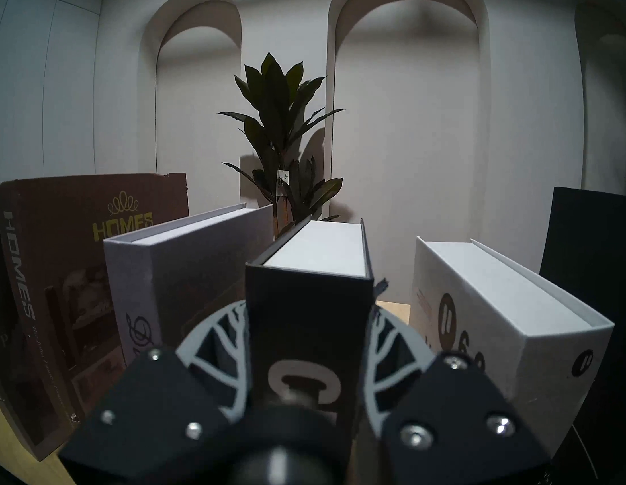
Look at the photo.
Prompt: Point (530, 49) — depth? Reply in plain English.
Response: Maybe 1.06 meters.

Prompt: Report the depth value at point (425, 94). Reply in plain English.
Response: 1.40 meters or so.

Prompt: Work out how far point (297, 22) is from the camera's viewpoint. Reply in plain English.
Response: 1.30 meters from the camera.

